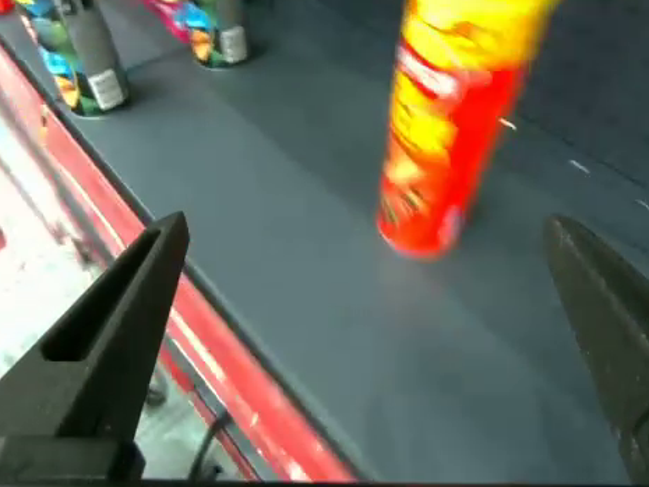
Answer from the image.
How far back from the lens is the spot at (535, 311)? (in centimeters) 34.4 cm
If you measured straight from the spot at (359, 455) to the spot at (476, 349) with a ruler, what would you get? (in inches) 4.4 in
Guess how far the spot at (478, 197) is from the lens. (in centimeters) 41.0 cm
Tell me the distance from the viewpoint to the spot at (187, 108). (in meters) 0.481 m
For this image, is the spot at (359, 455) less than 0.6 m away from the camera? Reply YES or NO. YES
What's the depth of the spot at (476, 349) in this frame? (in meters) 0.326 m
